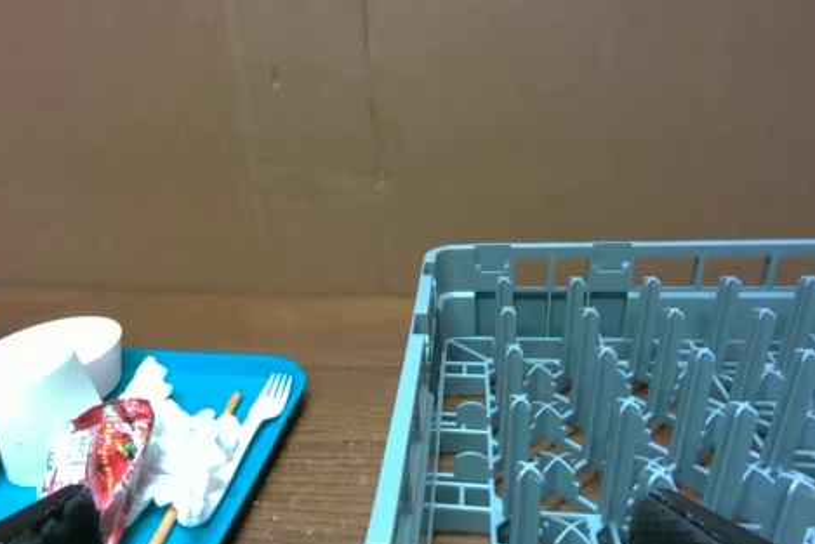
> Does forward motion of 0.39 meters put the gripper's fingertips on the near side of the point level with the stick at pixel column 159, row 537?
nope
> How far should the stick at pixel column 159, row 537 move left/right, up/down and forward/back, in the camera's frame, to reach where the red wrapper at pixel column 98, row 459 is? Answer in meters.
left 0.045 meters, up 0.041 meters and forward 0.020 meters
